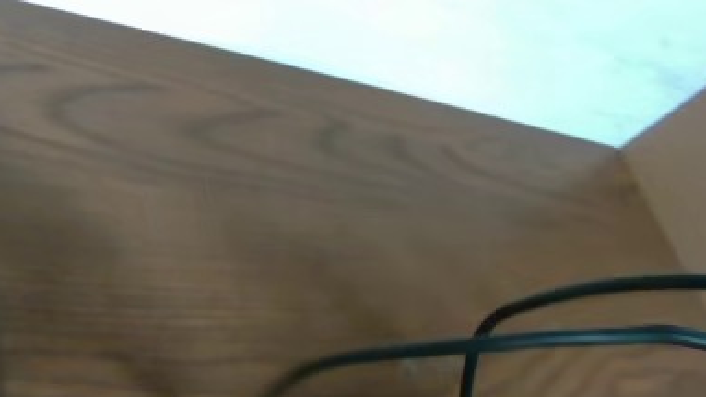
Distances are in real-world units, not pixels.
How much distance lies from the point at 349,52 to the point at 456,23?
0.108 meters

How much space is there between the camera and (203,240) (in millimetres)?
423

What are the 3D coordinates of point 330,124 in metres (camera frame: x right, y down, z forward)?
(-0.024, -0.070, 0.586)

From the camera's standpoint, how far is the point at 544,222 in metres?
0.712

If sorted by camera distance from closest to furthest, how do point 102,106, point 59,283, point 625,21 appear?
point 59,283 < point 102,106 < point 625,21

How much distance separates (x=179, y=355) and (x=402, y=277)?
0.222 m

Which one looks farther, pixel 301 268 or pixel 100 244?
pixel 301 268

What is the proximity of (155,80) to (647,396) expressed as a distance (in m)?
0.569

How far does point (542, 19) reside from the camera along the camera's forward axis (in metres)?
0.657

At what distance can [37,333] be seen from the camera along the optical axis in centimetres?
31.8

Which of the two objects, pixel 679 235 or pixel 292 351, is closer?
pixel 292 351

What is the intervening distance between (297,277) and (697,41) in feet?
1.937

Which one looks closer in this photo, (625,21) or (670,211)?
(625,21)

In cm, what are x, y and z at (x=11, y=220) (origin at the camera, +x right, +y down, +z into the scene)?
(-21.2, 1.3, 34.6)

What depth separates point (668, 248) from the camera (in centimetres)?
85.9

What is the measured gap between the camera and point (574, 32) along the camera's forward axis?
690 millimetres

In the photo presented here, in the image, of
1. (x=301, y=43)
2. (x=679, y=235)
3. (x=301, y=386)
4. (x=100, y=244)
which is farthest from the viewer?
(x=679, y=235)

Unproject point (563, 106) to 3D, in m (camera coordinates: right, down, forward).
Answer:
(0.258, -0.114, 0.808)

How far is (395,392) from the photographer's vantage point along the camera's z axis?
17.72 inches

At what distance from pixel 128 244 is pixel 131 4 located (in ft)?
0.713

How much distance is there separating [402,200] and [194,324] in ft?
0.864

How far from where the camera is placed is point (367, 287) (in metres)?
0.494

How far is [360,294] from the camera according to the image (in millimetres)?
483
